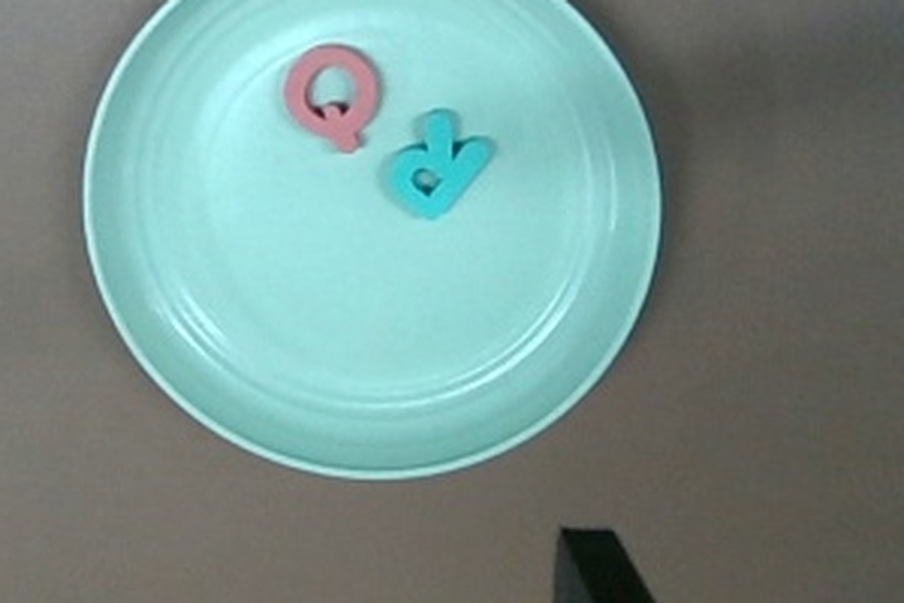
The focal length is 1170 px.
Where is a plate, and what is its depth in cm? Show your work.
Pixel: (354, 333)
Endpoints: (85, 202), (658, 202)
Size in pixels = 658 − 85 = 573 px
Physical size ≈ 19.9 cm
Depth = focal length × physical size / size in pixels = 1170 × 19.9 / 573 = 40.6 cm
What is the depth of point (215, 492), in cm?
46.5
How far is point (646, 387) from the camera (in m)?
0.433
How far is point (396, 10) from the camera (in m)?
0.405
